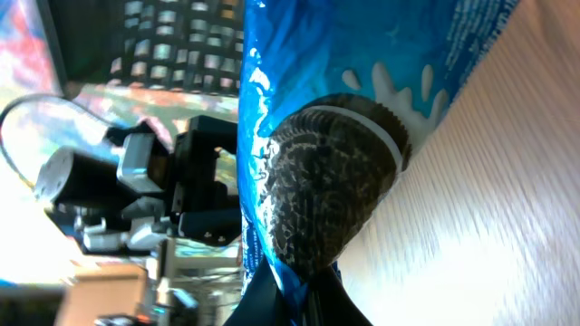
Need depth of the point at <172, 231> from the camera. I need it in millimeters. 291 mm.
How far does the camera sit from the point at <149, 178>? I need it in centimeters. Depth: 25.0 cm.
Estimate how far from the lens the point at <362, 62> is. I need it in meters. Close to 0.066 m.
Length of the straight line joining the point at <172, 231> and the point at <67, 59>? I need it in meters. 0.187 m
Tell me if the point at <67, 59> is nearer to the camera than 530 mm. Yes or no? yes
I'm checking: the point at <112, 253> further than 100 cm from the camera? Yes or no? no
